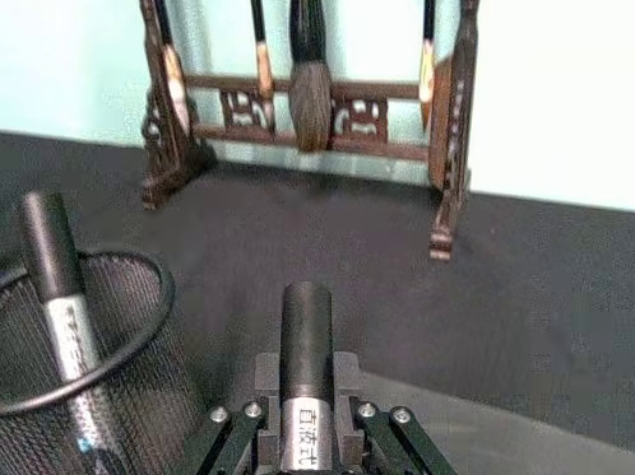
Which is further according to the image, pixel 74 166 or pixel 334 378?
pixel 74 166

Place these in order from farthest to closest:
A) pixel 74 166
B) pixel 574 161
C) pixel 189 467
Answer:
1. pixel 74 166
2. pixel 574 161
3. pixel 189 467

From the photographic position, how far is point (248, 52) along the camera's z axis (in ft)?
1.446

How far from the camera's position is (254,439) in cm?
13.1

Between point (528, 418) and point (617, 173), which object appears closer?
point (528, 418)

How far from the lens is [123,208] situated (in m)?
0.442

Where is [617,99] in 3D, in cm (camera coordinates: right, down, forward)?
(20.2, -9.3, 34.6)

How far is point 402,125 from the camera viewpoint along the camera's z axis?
0.405 metres

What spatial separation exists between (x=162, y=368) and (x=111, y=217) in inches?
11.18

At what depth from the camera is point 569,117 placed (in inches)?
14.31

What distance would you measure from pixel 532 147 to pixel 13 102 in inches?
24.22

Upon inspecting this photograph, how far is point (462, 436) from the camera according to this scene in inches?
9.28

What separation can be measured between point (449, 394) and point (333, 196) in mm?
215

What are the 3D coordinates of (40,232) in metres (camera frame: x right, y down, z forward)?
(-0.111, -0.002, 0.193)

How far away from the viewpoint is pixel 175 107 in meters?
0.409

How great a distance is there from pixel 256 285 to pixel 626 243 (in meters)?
0.248

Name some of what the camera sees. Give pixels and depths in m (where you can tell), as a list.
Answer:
- mesh pen holder [140, 396]
- marker [306, 345]: 0.155 m

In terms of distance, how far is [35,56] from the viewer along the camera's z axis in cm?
55.7
